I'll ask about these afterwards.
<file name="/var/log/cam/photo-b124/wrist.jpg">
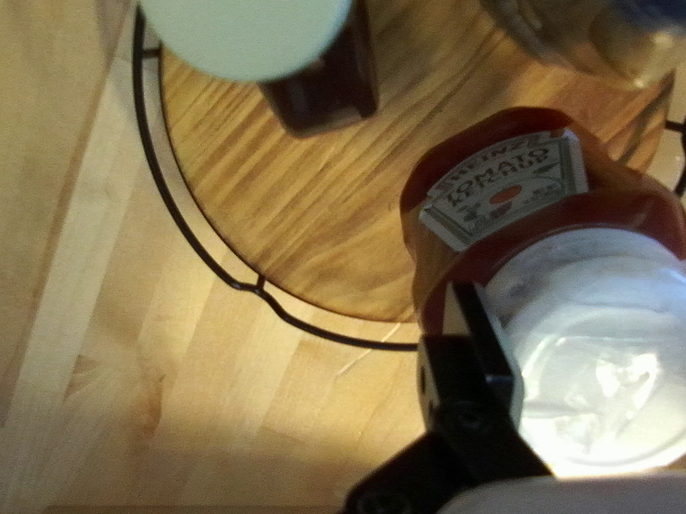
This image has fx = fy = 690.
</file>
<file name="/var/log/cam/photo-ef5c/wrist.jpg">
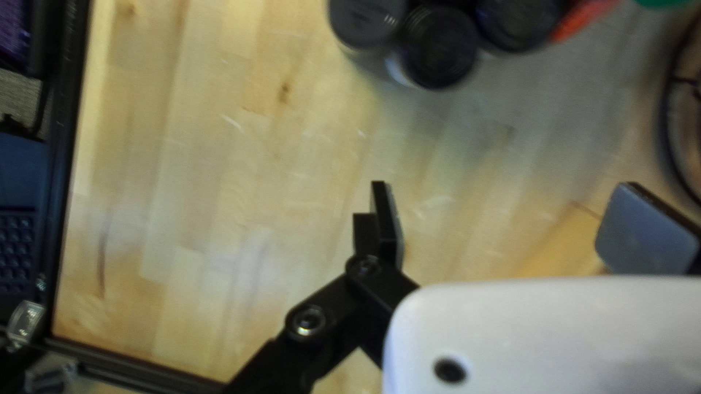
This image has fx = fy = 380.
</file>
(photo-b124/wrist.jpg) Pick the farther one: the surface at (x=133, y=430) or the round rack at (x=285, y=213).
surface at (x=133, y=430)
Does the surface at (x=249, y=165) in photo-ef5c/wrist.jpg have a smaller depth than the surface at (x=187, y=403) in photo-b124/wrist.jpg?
Yes
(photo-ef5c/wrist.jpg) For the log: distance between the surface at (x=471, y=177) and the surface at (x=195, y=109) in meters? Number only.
0.245
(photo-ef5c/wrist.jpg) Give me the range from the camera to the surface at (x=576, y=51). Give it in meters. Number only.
0.306
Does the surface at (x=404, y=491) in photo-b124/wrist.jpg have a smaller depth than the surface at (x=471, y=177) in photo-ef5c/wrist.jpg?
Yes
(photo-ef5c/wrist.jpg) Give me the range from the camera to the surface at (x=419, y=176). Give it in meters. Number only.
0.336
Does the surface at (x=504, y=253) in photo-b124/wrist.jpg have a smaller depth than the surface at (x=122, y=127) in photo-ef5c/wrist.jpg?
Yes
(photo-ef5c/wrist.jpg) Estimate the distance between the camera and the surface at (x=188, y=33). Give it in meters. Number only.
0.310
